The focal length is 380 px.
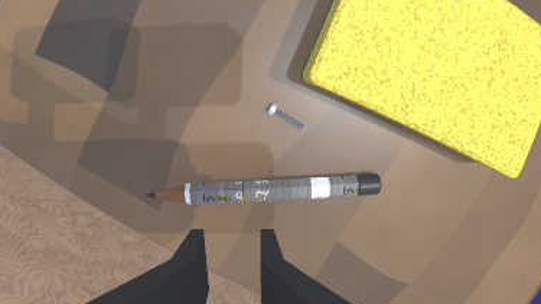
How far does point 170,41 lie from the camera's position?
174 millimetres

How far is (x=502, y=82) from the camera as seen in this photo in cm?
14.5

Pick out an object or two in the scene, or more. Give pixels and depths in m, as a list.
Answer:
- pencil (273, 189): 0.180 m
- bolt (284, 117): 0.179 m
- sponge (434, 52): 0.142 m

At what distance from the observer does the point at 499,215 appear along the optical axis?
19.8 cm

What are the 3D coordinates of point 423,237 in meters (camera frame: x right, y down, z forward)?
(0.087, 0.049, 0.199)

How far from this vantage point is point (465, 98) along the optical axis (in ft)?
0.478

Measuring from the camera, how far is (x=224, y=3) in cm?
17.1

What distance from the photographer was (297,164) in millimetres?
188

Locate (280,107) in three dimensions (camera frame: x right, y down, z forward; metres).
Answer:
(0.005, -0.022, 0.182)

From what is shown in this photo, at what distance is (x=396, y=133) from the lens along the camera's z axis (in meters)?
0.186

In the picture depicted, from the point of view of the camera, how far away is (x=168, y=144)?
0.184m
